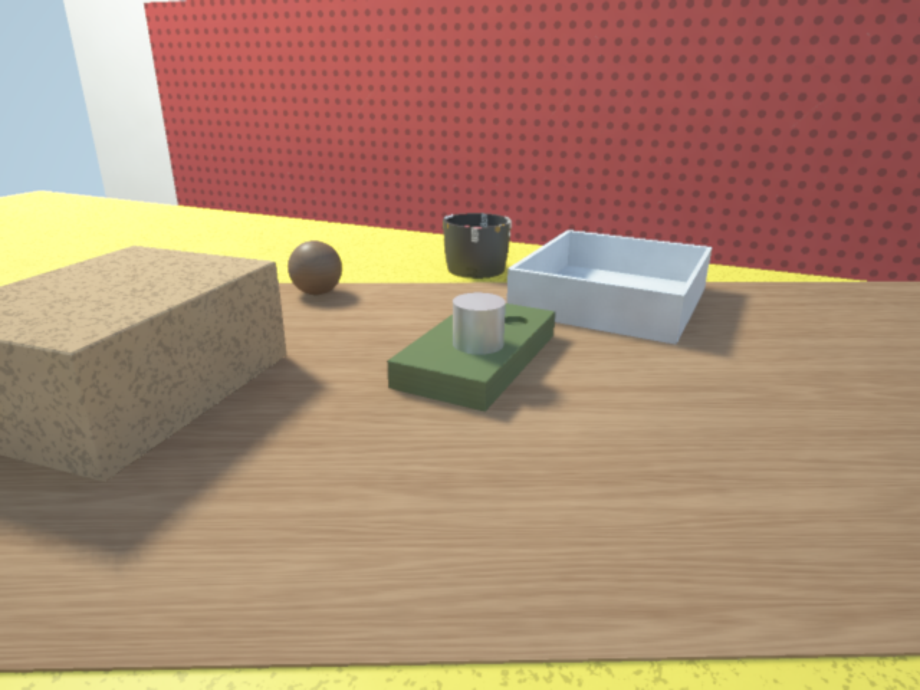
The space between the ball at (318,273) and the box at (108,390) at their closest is 8.4 cm.
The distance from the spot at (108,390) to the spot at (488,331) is 17.3 cm.
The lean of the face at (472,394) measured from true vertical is 0 deg.
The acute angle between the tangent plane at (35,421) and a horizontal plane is 90 deg.
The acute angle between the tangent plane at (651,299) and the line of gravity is 1 deg.
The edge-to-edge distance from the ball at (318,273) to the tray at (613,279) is 12.3 cm.
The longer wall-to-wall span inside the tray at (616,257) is 12.0 cm.
